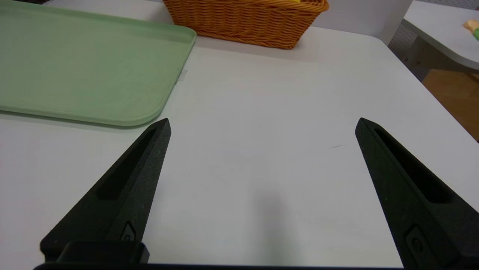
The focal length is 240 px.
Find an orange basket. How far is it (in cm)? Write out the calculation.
Location: (265, 23)
Endpoints: (177, 24), (310, 24)
Size in the image = 310 - 177 = 133 px
Real size: about 23.3 cm
Distance = focal length * real size / size in the image = 240 * 23.3 / 133 = 42.0 cm
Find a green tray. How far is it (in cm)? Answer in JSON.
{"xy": [92, 65], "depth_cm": 32.7}
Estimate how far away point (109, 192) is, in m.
0.078
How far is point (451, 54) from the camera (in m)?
0.595
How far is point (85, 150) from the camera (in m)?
0.226
